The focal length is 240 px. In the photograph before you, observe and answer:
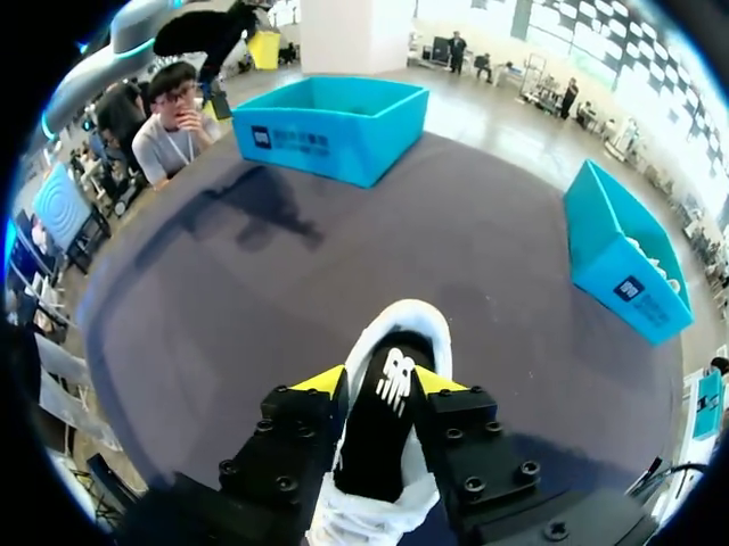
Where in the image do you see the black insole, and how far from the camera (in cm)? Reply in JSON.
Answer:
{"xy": [370, 445], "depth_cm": 17.9}

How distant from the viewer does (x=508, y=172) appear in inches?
19.07

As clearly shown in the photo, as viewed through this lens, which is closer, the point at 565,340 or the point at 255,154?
the point at 565,340

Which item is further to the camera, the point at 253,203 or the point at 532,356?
the point at 253,203

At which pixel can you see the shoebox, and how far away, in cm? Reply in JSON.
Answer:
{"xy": [343, 137], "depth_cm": 33.4}

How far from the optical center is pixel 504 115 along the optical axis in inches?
121.23

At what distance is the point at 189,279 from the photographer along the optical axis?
296 millimetres

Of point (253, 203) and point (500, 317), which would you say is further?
point (253, 203)

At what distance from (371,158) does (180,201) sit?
0.46 m

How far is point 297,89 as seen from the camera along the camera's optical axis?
19.18 inches

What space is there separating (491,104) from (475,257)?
5.01m

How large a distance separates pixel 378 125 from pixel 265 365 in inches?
14.41

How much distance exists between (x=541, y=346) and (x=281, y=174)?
0.55m

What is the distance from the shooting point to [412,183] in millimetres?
422

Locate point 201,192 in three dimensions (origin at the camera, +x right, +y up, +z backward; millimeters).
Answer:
(-408, 198, -407)

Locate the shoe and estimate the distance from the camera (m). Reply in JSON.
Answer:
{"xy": [401, 320], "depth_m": 0.175}

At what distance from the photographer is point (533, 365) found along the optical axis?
0.836 feet

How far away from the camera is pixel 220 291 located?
289mm

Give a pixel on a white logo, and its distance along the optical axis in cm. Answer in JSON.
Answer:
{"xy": [395, 379], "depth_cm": 20.4}

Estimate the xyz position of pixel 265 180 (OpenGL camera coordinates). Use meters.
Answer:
(-0.233, 0.202, -0.418)

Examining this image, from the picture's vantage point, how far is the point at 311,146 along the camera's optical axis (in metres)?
0.37
